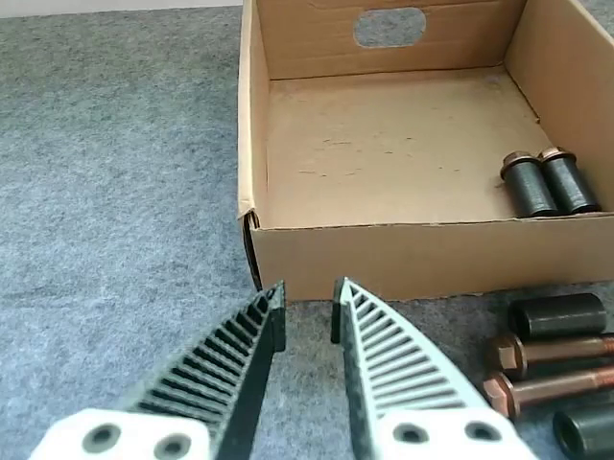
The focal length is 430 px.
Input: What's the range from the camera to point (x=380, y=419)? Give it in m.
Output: 0.08m
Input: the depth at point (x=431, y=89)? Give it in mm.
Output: 297mm
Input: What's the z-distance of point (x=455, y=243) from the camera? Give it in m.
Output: 0.16m
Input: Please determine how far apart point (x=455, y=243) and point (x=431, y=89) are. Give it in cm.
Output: 17cm
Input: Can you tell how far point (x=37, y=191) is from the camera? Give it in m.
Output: 0.25m
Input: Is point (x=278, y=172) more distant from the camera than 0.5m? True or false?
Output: False
